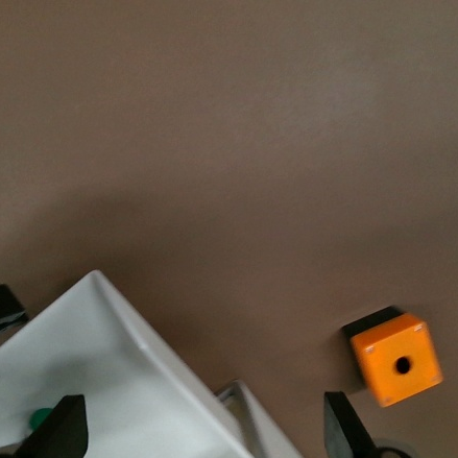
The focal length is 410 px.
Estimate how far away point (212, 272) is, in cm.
45.8
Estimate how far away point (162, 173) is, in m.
0.431
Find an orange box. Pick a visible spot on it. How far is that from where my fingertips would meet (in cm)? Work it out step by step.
Where the fingertips would meet: pixel (205, 399), depth ≈ 16.4 cm
Orange box: pixel (390, 341), depth ≈ 43.0 cm
Ahead = object depth - fingertip depth = 43.0 - 16.4 = 26.6 cm
Right of the fingertips ≈ 18.0 cm
Down from the fingertips ≈ 3.6 cm
Distance = √(ahead² + right² + down²) = √(26.6² + 18.0² + 3.6²) = 32.3 cm
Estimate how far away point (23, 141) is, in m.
0.407
